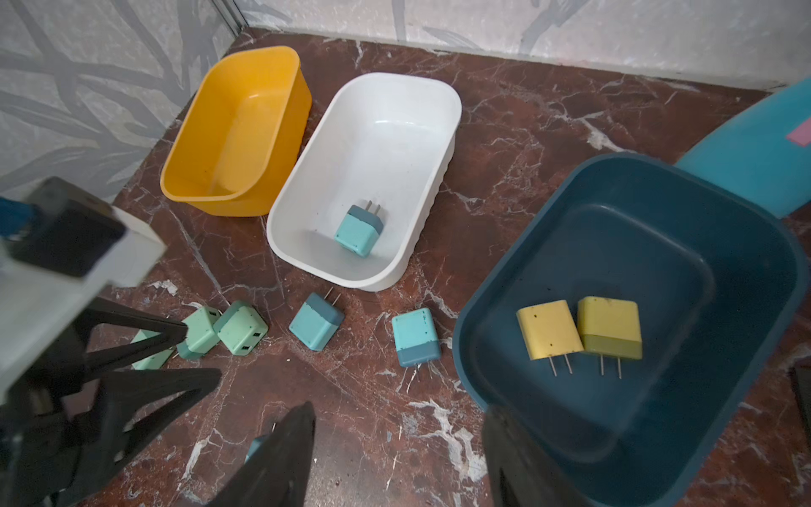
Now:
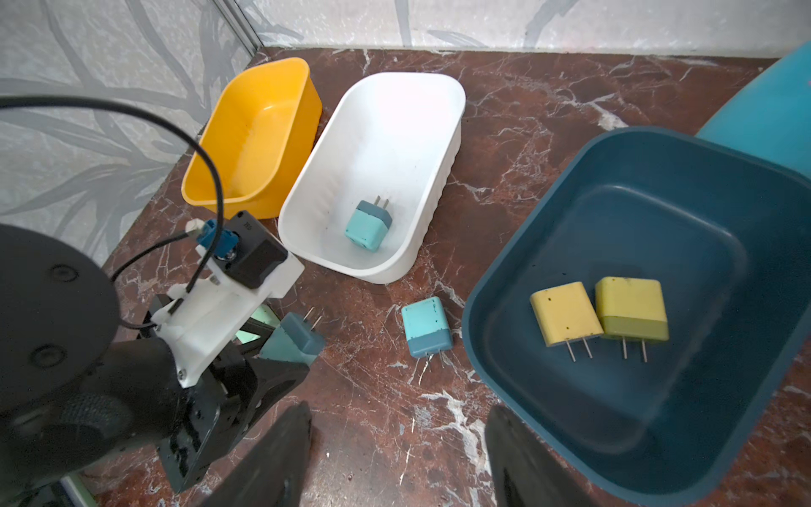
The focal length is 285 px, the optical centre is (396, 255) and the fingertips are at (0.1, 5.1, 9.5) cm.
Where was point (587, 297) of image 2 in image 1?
[570, 315]
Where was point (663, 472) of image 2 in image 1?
[634, 482]
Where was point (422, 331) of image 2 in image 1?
[411, 342]
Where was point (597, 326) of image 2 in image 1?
[578, 344]
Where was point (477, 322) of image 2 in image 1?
[465, 335]
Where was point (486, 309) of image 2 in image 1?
[475, 322]
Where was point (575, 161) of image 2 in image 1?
[568, 182]
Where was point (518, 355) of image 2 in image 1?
[504, 369]
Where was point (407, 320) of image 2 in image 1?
[397, 330]
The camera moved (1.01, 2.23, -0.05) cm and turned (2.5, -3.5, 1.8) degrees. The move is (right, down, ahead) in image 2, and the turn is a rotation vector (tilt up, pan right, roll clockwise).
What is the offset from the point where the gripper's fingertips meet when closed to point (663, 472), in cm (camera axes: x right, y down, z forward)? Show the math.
In image 1: (634, 482)
Lens distortion: small, but non-square pixels can throw off triangulation
Depth ~ 17.7 cm
Right of the camera ~ 16.7 cm
Down from the camera ~ 12.6 cm
From the fingertips = (right, down, depth) - fingertips = (16.7, 12.6, 17.7) - (0.1, 5.1, 9.5) = (16.6, 7.5, 8.2) cm
Would closing now pinch that exact spot? no
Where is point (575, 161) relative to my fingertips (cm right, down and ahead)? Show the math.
In image 1: (568, 182)
Lens distortion: small
Corrected for the turn = (568, 182) rotated by (-2.5, 3.5, -1.8) degrees = (588, 187)
Parallax in y = 187 - 161 = 26 px
Pixels from centre = 187 - 255 = -68 px
Depth = (focal length * move down - pixels from centre * move ahead) / parallax = (285 * 2.23 - (-68) * (-0.05)) / 26 = (635.55 - 3.4) / 26 = 632.15 / 26 = 24.3 cm
Right of the camera ~ 15.4 cm
Down from the camera ~ -7.5 cm
From the fingertips = (right, down, depth) - fingertips = (15.4, -7.5, 24.3) - (0.1, 5.1, 9.5) = (15.3, -12.6, 14.8) cm
Would closing now pinch that exact spot? no
